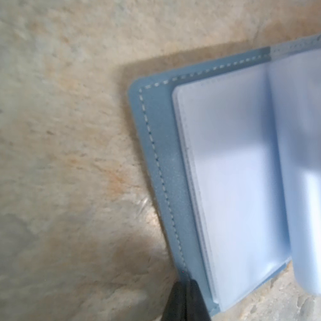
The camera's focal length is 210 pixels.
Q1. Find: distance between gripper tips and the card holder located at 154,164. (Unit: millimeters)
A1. Estimated at 56 millimeters.

